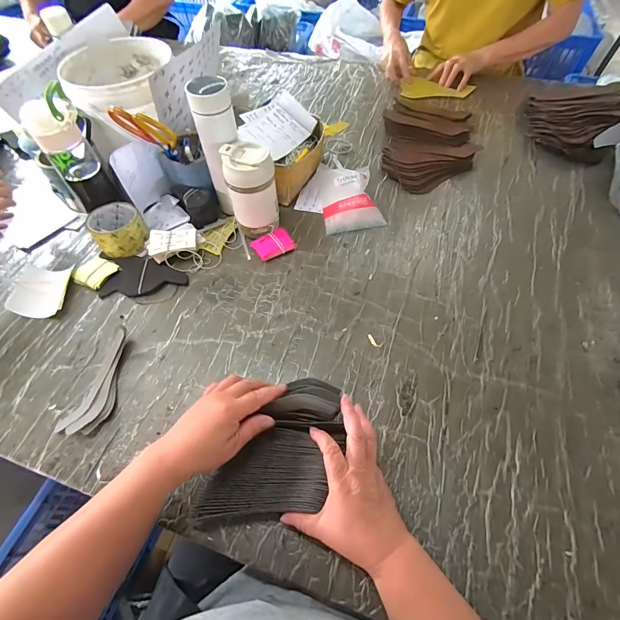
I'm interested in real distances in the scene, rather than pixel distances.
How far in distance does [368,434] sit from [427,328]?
0.674ft

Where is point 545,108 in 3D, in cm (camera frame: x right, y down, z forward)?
(56.2, -48.2, 79.2)

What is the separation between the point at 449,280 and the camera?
0.570 m

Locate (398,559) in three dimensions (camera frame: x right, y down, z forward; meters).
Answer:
(0.085, 0.239, 0.318)

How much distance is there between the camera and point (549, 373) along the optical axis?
473 mm

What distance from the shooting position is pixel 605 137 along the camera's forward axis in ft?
2.202

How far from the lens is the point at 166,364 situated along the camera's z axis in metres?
0.497

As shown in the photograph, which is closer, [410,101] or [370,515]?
[370,515]

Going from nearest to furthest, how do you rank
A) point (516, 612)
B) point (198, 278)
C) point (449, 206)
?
point (516, 612) → point (198, 278) → point (449, 206)

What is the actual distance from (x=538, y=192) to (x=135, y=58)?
88.9 centimetres

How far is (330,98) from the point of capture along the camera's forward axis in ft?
2.957

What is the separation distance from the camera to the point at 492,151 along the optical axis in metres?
0.763

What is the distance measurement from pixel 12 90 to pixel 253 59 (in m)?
0.677

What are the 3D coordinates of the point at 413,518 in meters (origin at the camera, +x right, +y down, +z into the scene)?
(0.119, 0.240, 0.381)

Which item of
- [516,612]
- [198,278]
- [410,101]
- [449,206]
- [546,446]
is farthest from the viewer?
[410,101]

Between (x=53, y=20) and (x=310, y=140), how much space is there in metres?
0.522

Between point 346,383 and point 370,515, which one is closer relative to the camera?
point 370,515

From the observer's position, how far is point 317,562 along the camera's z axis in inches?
14.17

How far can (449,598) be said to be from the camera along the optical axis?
1.012 feet

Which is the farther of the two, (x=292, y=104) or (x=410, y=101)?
(x=410, y=101)

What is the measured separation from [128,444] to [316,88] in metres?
0.978

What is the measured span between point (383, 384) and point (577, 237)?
48.0 cm

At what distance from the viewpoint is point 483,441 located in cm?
42.4
